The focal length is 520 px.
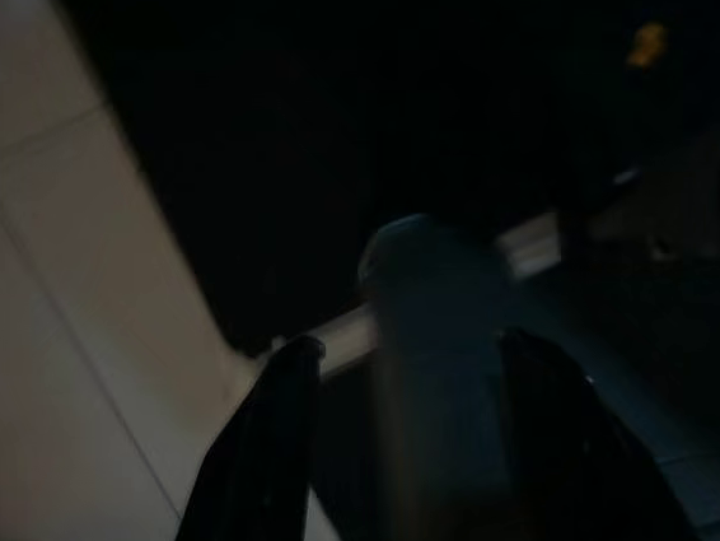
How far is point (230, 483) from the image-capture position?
0.072 meters

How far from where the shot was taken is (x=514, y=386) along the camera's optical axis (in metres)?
0.098

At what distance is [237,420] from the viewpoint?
8.3cm

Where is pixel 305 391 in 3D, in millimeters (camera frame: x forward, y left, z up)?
(94, 10, -22)

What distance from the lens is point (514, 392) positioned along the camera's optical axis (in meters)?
0.098

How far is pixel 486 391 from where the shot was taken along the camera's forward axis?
12.4 centimetres

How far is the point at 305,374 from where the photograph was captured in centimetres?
9.7

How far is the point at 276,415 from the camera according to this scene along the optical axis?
8.5 centimetres

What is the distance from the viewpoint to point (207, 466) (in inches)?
2.95

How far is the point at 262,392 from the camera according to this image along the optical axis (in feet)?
0.294
